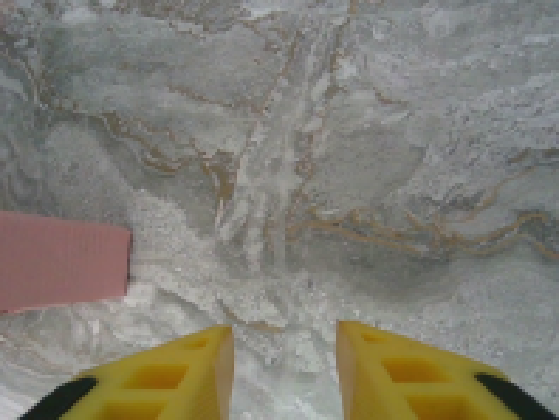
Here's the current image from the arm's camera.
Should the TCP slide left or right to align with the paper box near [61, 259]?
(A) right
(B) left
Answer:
(B)
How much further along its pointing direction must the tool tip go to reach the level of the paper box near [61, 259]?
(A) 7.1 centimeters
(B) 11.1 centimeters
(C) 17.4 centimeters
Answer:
(A)
